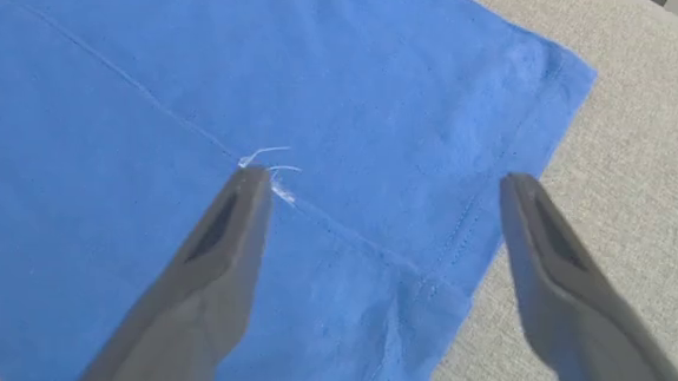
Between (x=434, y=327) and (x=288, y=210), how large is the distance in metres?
0.07

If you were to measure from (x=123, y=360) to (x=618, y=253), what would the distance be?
218mm

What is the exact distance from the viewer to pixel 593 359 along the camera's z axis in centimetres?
7.2

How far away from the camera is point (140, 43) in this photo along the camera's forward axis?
24.3 centimetres

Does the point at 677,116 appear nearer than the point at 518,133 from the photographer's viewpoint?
No

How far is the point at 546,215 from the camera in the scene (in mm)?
95

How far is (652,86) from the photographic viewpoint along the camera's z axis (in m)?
0.29

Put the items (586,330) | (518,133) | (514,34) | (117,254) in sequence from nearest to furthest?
(586,330) < (117,254) < (518,133) < (514,34)

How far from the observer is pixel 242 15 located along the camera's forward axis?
259mm

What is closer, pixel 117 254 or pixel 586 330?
pixel 586 330

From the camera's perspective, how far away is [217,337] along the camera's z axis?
83 mm

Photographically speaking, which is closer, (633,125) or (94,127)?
(94,127)

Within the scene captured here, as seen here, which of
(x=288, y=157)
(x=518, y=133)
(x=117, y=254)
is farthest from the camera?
(x=518, y=133)

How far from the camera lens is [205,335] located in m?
0.08

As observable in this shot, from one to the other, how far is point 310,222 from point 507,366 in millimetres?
86

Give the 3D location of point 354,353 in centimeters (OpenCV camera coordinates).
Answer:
(0.6, 5.4, 20.3)

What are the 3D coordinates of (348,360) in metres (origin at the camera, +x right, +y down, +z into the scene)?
(0.004, 0.056, 0.202)

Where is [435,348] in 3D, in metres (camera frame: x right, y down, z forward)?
(0.034, 0.054, 0.207)

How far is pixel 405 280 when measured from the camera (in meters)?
0.22

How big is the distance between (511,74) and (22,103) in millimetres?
209

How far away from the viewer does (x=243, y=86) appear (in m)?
0.24

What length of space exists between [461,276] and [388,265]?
0.091 ft

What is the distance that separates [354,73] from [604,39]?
5.94 inches
